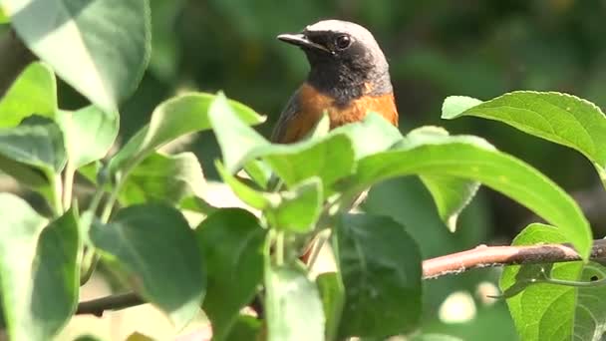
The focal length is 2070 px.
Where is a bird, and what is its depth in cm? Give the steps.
Position in the image: (335, 85)
Edges: (299, 258), (353, 23)
Apparent size = sqrt((353 - 299)^2 + (258 - 23)^2) = 241 px
Real size: about 8.7 cm
Distance = focal length * real size / apparent size = 2070 * 8.7 / 241 = 74.7 cm
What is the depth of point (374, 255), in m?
0.427
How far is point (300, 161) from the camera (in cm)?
41.9
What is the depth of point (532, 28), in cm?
94.3
